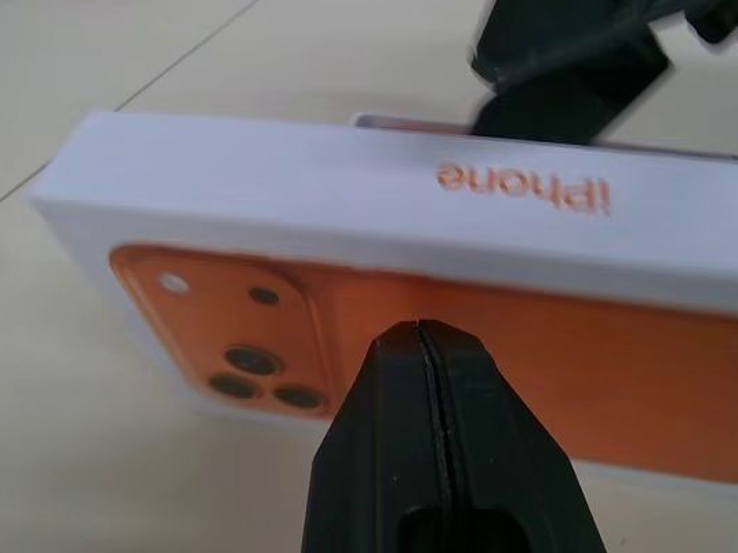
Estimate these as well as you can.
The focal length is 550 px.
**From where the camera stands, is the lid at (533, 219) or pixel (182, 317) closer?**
It's the lid at (533, 219).

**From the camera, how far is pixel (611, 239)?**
About 8.6 cm.

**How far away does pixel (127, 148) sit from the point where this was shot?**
That's 10.8 cm.

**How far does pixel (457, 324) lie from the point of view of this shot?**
I'd estimate 10.2 cm.

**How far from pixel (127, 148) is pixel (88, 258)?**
My estimate is 2.6 cm.

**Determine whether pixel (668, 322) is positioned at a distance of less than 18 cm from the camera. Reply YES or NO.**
YES

